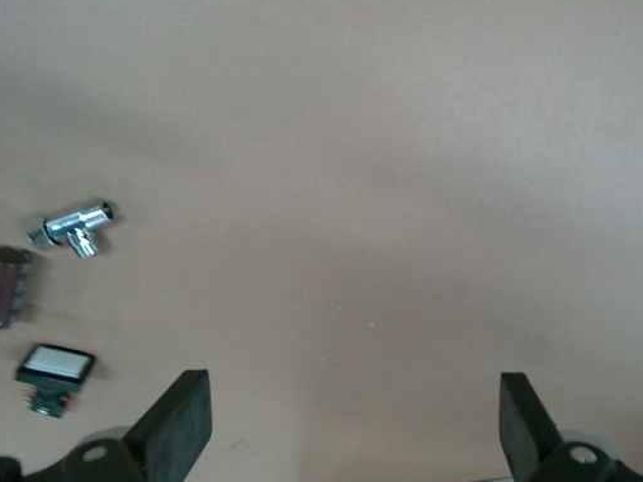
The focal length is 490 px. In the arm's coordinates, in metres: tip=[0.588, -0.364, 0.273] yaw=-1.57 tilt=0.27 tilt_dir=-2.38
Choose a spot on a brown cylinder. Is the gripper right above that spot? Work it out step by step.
Brown cylinder: pixel (5, 284)
Going straight down, the gripper lands at: (313, 198)
Error right in the image ~ -0.242 m
Error up in the image ~ -0.047 m
Image right, in the arm's axes = (cos(yaw), sin(yaw)) = (cos(-1.57), sin(-1.57)) = (0.001, -1.000)
Image up, in the arm's axes = (-sin(yaw), cos(yaw)) = (1.000, 0.001)
Move = error right * image right + error up * image up = -0.242 * (0.001, -1.000) + (-0.047) * (1.000, 0.001) = (-0.047, 0.242) m
Target = tip + move = (0.588, -0.364) + (-0.047, 0.242) = (0.541, -0.122) m
Distance to move = sqrt((-0.047)**2 + 0.242**2) = 0.247 m
Lined up (within 0.02 m)? 0.247 >= 0.02, so no
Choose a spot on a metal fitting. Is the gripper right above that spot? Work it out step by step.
Metal fitting: pixel (75, 227)
Going straight down, the gripper lands at: (313, 198)
Error right in the image ~ -0.186 m
Error up in the image ~ -0.006 m
Image right, in the arm's axes = (cos(yaw), sin(yaw)) = (cos(-1.57), sin(-1.57)) = (0.001, -1.000)
Image up, in the arm's axes = (-sin(yaw), cos(yaw)) = (1.000, 0.001)
Move = error right * image right + error up * image up = -0.186 * (0.001, -1.000) + (-0.006) * (1.000, 0.001) = (-0.006, 0.186) m
Target = tip + move = (0.588, -0.364) + (-0.006, 0.186) = (0.582, -0.178) m
Distance to move = sqrt((-0.006)**2 + 0.186**2) = 0.186 m
Lined up (within 0.02 m)? 0.186 >= 0.02, so no
